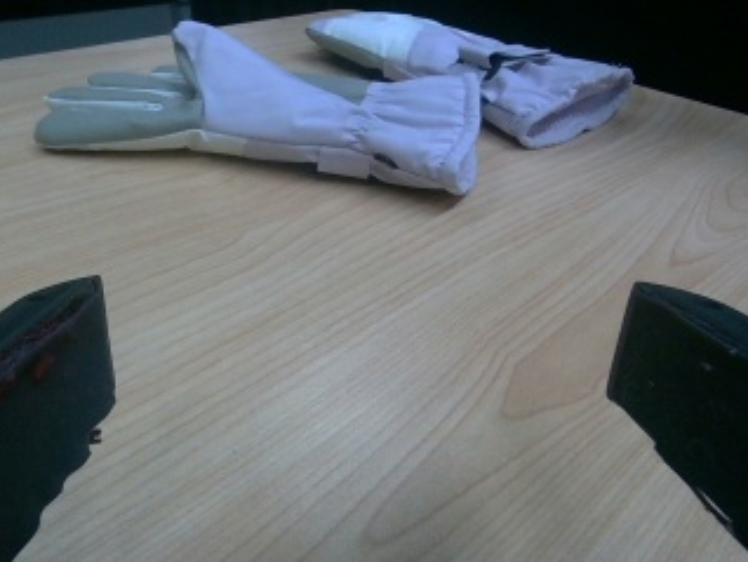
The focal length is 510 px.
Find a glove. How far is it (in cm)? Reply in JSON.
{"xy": [553, 97], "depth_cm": 30.8}
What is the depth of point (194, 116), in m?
0.271
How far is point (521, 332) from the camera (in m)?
0.185
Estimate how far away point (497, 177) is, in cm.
28.1
